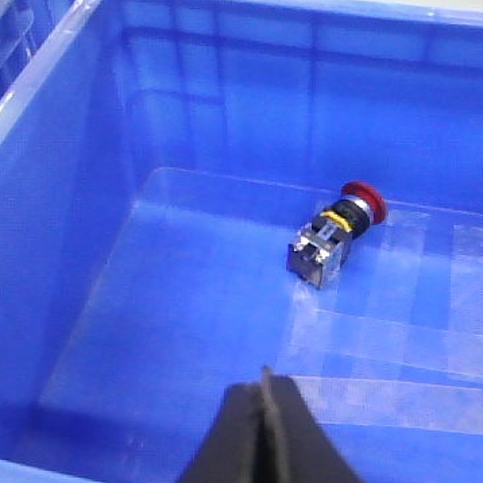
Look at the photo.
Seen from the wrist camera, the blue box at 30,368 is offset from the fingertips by 13.6 cm to the left.
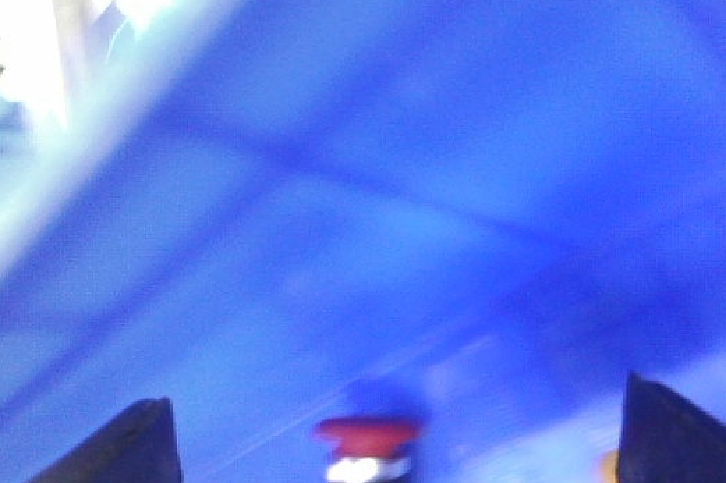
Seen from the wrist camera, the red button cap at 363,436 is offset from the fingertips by 1.1 cm to the left.
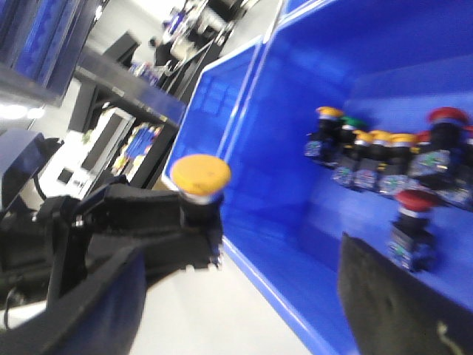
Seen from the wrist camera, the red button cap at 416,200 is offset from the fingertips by 16.5 cm to the right.
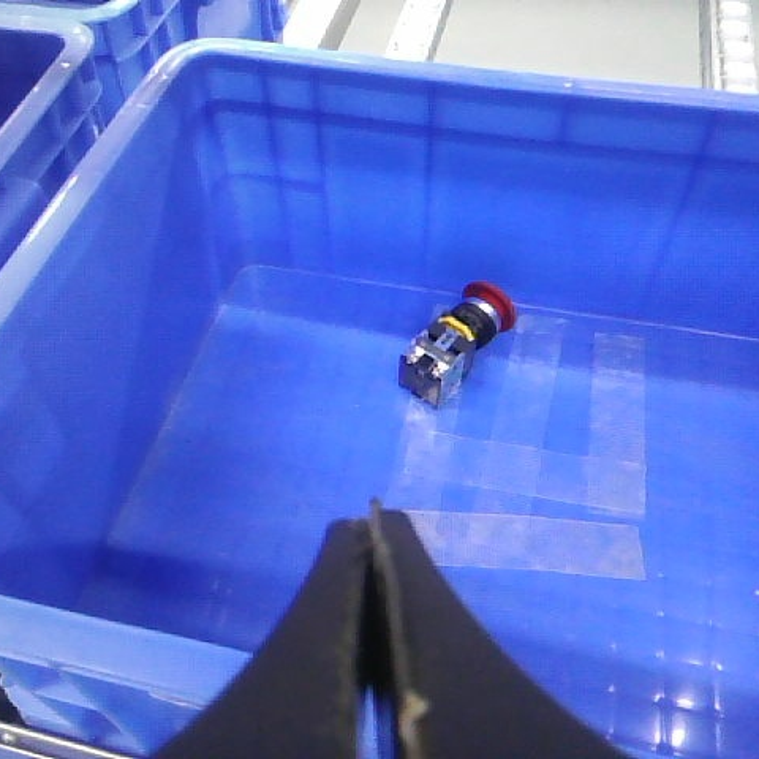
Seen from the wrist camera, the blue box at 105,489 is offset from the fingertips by 13.3 cm to the left.
